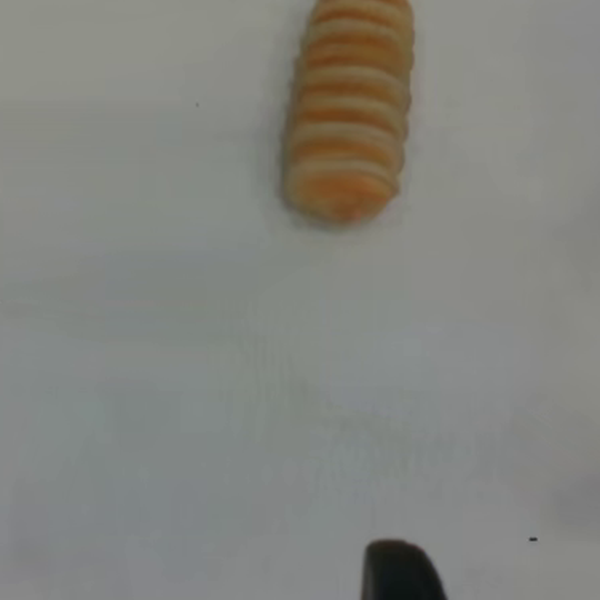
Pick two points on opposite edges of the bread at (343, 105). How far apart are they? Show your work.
Physical size ≈ 6.2 cm
Edges: (292, 99), (406, 113)
Size in pixels = √((406 - 292)² + (113 - 99)²) = 115 px
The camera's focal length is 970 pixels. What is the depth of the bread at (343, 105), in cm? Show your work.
Depth = focal length × physical size / size in pixels = 970 × 6.2 / 115 = 52.3 cm
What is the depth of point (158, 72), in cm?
56.5
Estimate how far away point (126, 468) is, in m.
0.488
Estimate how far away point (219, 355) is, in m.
0.511
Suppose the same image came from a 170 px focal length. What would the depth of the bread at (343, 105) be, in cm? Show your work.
Depth = focal length × physical size / size in pixels = 170 × 6.2 / 115 = 9.2 cm
